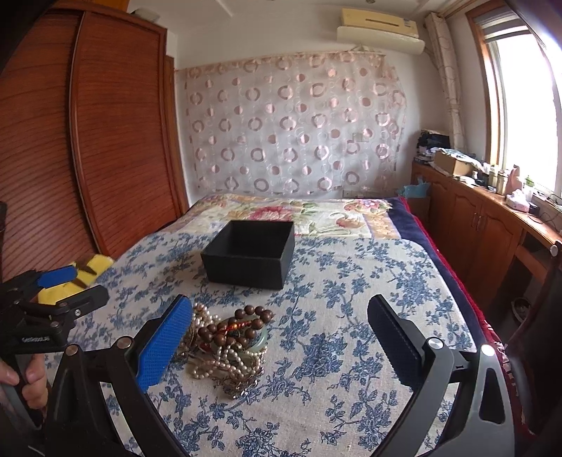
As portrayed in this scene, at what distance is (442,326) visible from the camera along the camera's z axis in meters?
0.215

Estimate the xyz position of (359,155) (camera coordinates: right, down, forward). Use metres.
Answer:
(0.792, -0.812, 1.934)

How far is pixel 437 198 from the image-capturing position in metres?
1.444

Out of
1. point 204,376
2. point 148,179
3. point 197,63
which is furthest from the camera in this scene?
point 197,63

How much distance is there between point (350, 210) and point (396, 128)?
1.228 metres

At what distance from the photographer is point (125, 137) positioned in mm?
843

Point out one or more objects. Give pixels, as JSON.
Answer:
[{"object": "wooden counter", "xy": [491, 217]}, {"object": "dark wooden bead bracelet", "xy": [233, 325]}]

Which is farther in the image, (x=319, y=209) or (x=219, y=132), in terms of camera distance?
(x=219, y=132)

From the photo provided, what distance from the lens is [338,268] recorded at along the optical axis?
1.177 ft

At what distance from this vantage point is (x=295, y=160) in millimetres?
2074

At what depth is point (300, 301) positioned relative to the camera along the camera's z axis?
0.977ft

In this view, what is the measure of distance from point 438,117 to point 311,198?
172.5 centimetres

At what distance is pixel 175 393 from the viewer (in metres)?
0.169

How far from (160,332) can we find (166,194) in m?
1.435

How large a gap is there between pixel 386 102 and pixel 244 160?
5.201 ft

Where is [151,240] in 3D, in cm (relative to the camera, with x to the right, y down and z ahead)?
(-33.4, 1.0, 49.5)

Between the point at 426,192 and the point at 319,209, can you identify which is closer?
the point at 319,209

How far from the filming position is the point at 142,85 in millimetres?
848
